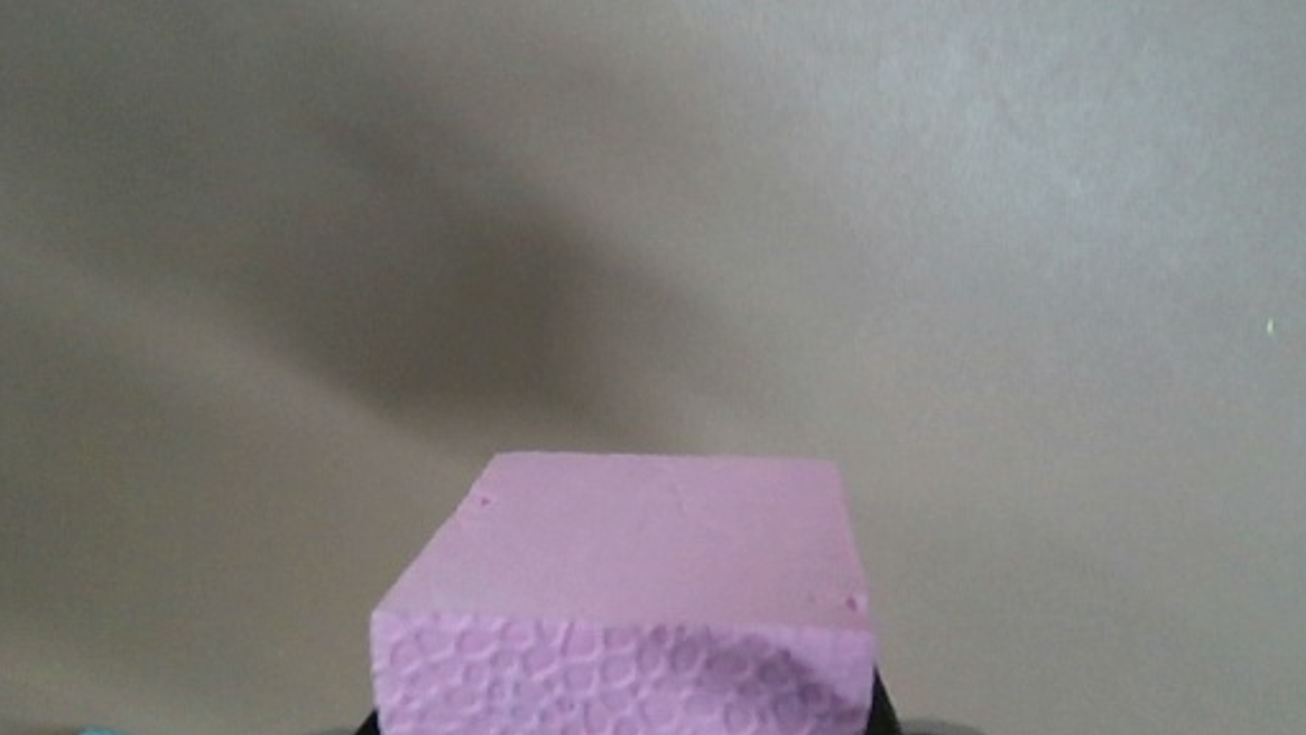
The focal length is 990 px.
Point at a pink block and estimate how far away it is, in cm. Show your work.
Pixel: (623, 654)
Endpoints: (376, 681), (871, 681)
Size in pixels = 871 - 376 = 495 px
Real size: about 5.8 cm
Distance from the camera = focal length * real size / size in pixels = 990 * 5.8 / 495 = 11.6 cm
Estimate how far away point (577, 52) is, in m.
0.282
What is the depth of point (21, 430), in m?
0.315
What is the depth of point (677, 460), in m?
0.167
